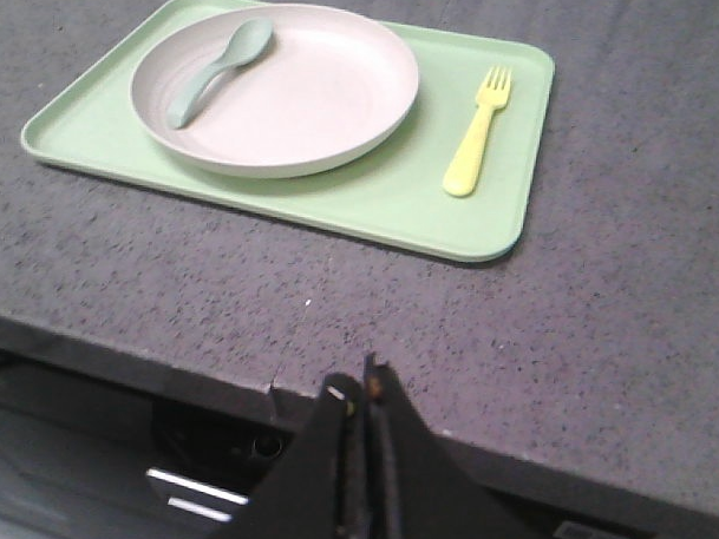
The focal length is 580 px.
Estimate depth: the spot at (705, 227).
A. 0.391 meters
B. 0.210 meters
A

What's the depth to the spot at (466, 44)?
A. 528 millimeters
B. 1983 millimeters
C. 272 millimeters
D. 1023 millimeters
A

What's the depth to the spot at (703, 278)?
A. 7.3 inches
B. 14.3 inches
B

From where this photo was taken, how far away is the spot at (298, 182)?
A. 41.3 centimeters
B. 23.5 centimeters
A

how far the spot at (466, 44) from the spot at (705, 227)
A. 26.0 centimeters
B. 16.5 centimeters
A

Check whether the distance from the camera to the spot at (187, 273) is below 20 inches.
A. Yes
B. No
A

